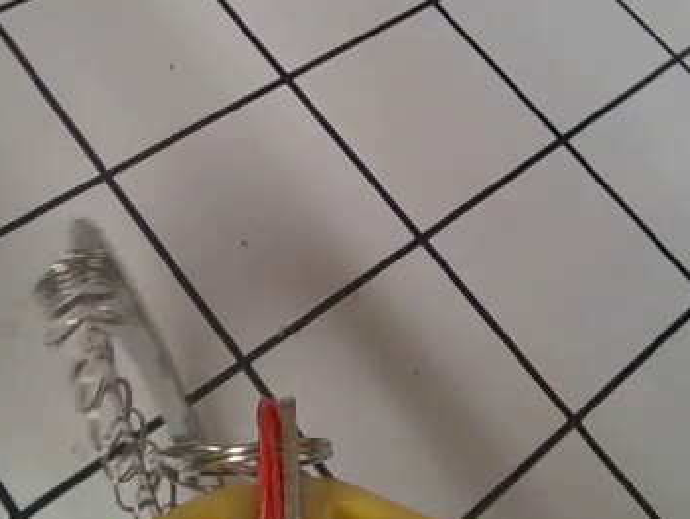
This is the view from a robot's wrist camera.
Depth-wise, the point at <188, 265> or the point at <275, 504>: which comes first? -> point at <275, 504>
For the log: distance between the point at <107, 397> and the point at <135, 427> in inches? Number only. -> 0.6
camera to the point at <336, 516> distance pls
(in inches) Number only. -> 3.2
depth from camera for the point at <180, 26>
(in inches) Number only. -> 14.4
Between the point at <456, 383> and the point at <135, 427>, which is at greater depth? -> point at <456, 383>
Please report the distance between the lens and the point at <107, 397>. (in inches) Number only. -> 11.4
The point at <336, 516> to the point at <456, 383>, how far in inches? Number only. -> 10.0
